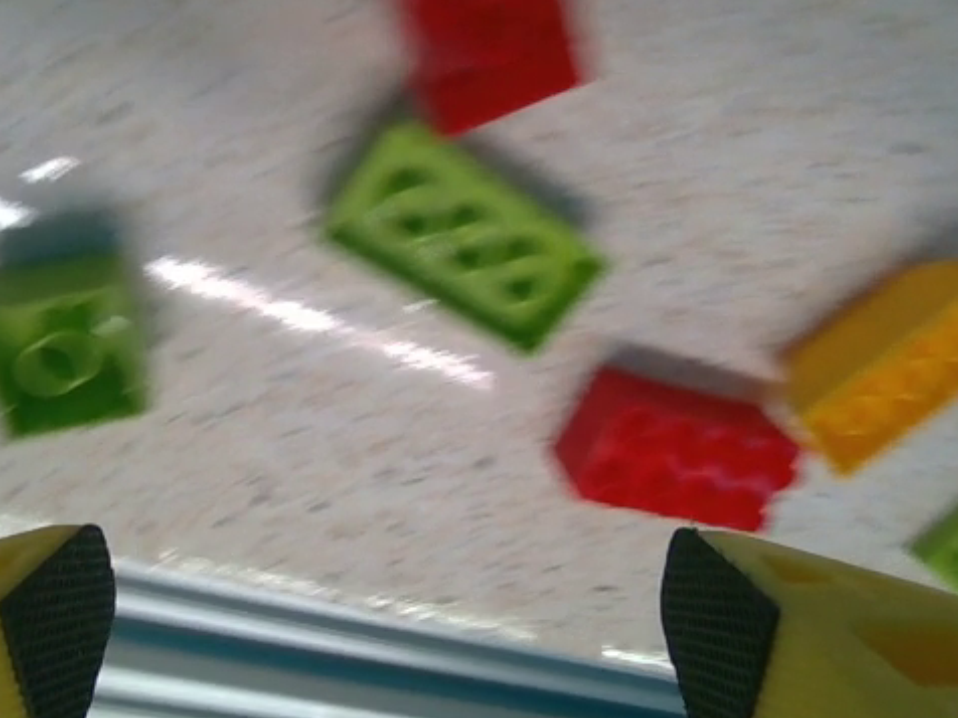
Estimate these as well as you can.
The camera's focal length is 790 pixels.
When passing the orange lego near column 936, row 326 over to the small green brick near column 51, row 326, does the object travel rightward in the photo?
no
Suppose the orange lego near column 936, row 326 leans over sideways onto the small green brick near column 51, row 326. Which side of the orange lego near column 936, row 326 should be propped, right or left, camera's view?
left
